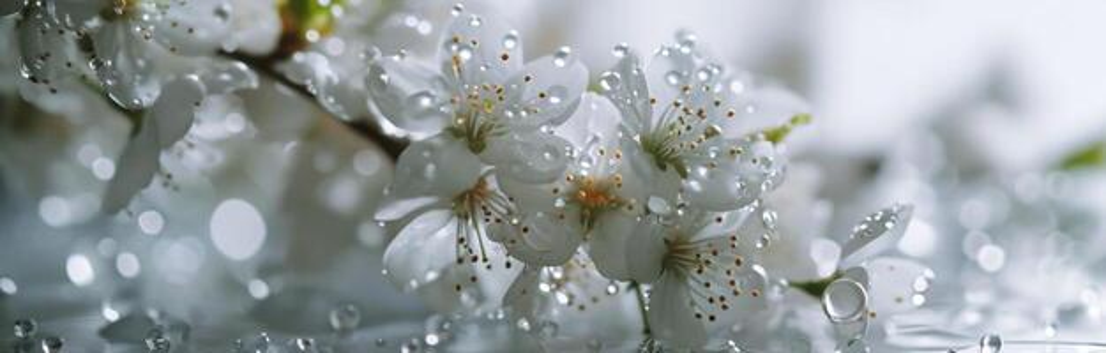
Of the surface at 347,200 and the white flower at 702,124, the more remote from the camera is the surface at 347,200.
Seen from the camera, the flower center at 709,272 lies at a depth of 0.237 m.
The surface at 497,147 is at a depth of 0.232 m.
